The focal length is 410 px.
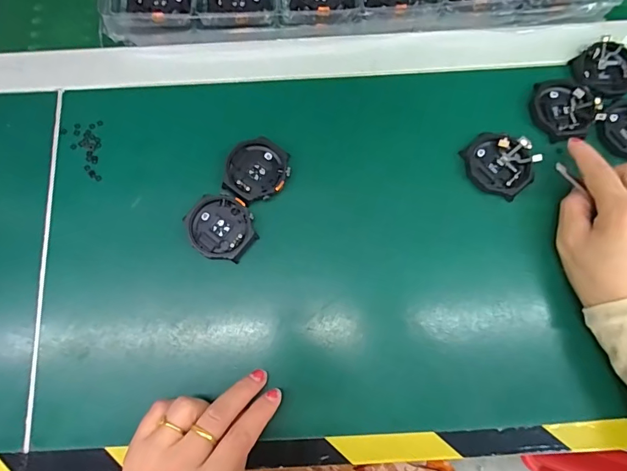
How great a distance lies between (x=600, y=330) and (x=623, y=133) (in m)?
0.17

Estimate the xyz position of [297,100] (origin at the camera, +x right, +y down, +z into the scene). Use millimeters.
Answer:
(-16, -118, 359)

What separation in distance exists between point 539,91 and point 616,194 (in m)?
0.12

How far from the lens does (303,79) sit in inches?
14.13

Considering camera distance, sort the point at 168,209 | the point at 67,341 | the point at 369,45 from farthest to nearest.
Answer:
the point at 369,45, the point at 168,209, the point at 67,341

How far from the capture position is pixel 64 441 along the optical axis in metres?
0.28

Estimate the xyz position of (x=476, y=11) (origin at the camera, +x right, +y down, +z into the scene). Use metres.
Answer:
(0.139, -0.194, 0.365)

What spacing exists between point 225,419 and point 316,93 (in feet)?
0.88

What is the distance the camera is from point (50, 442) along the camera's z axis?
273 millimetres

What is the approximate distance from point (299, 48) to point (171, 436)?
0.32 meters

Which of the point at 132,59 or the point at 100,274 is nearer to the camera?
the point at 100,274

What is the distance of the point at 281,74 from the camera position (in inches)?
14.06

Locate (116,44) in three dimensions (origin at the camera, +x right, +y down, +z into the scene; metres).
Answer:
(-0.177, -0.171, 0.354)

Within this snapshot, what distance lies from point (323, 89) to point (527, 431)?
30.5cm

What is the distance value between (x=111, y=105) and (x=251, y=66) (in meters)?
0.13

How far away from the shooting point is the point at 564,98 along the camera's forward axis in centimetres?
35.9

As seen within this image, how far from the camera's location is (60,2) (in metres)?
0.41

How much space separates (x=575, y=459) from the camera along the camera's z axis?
0.88 metres

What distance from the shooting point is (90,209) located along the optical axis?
1.029 ft

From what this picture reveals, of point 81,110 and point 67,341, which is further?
point 81,110

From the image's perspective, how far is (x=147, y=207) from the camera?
1.064ft

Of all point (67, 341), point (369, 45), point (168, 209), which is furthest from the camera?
point (369, 45)
